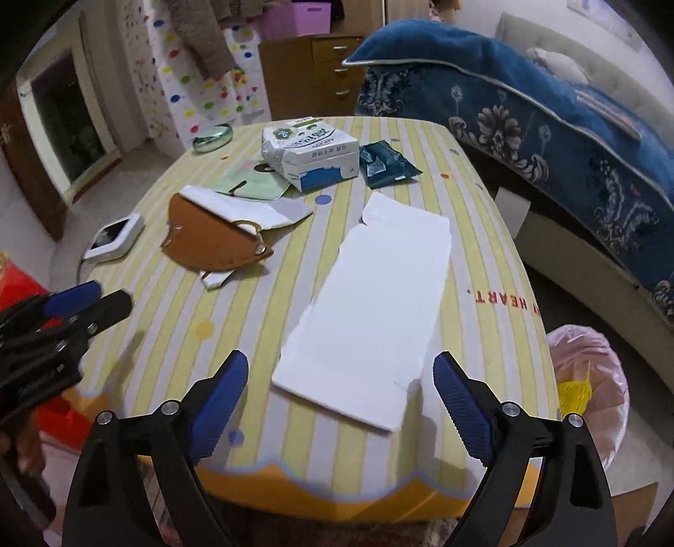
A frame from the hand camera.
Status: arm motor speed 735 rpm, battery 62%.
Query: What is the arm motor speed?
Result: 735 rpm
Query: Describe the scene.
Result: A table with a striped cloth stands in a bedroom, holding a flat white sheet, a brown pouch-like item, a white and blue packet and a few other small things. Black gripper fingers with blue pads reach in from the bottom, and another gripper is at the left. Behind the table are a bed with blue floral bedding, a wooden drawer unit and a polka-dot cloth.
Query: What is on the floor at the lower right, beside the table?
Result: It is a bin with a pinkish liner and something yellow inside.
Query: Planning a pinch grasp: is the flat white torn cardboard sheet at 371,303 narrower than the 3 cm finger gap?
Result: nope
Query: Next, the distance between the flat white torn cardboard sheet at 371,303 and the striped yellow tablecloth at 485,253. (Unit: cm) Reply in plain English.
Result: About 10.2 cm, straight-line.
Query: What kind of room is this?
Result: It looks like a bedroom, with a bed beside the table.
